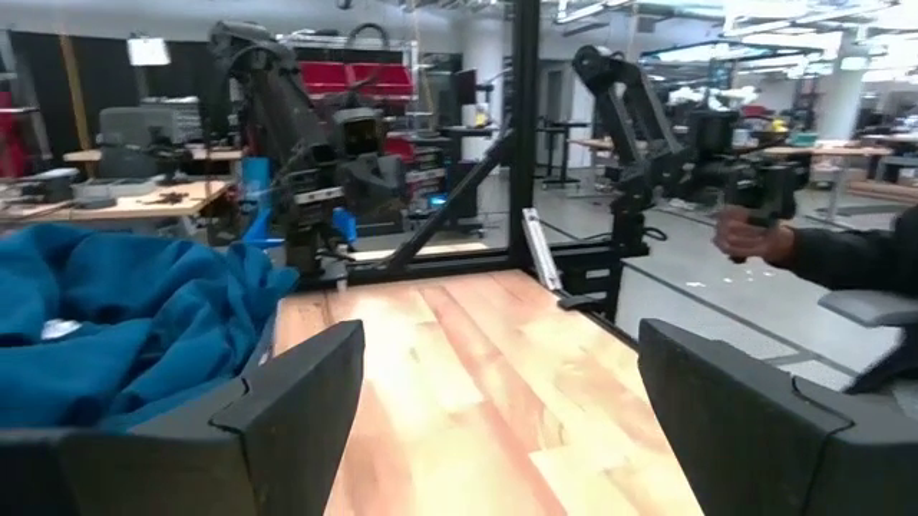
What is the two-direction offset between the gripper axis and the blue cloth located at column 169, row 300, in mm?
left: 210 millimeters, then down: 75 millimeters
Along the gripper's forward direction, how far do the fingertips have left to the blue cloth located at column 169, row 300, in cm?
18.8 centimeters
